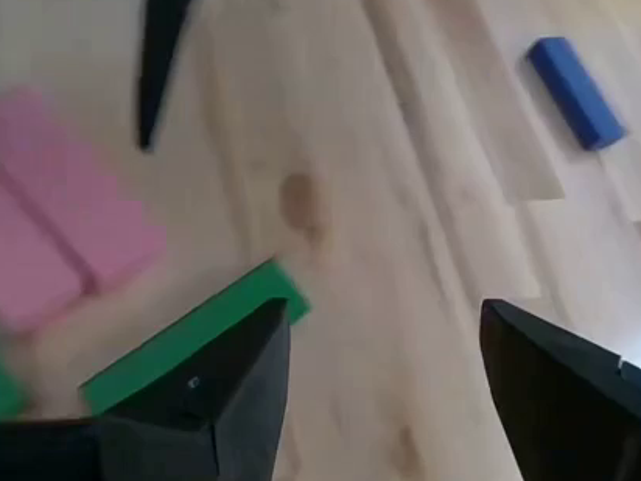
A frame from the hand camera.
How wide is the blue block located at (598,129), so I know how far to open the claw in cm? Approx. 2.5 centimeters.
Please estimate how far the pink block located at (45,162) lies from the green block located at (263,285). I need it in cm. Approx. 8.3 centimeters.
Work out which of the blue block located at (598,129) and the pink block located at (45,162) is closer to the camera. The pink block.
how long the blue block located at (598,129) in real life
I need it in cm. Approx. 7.7 centimeters.
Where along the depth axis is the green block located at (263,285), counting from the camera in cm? Approx. 17.8 centimeters.
